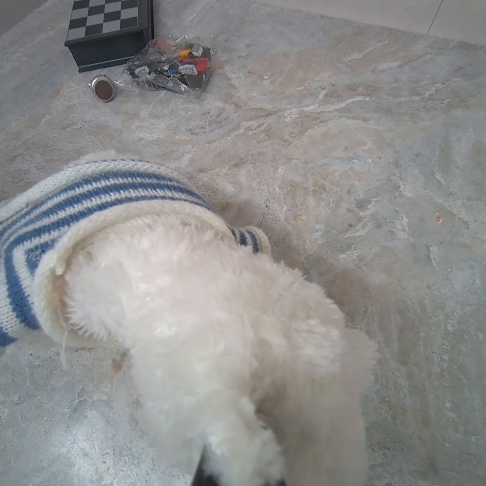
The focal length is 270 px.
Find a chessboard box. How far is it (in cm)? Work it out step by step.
Position in the image: (111, 26)
Opposite edges: (67, 36), (153, 36)
Apparent size = 153 - 67 = 86 px
Actual size ≈ 12.6 cm
Depth = focal length × actual size / apparent size = 270 × 12.6 / 86 = 39.6 cm
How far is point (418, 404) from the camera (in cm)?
21.6
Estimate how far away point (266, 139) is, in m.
0.345
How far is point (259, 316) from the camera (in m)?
0.100
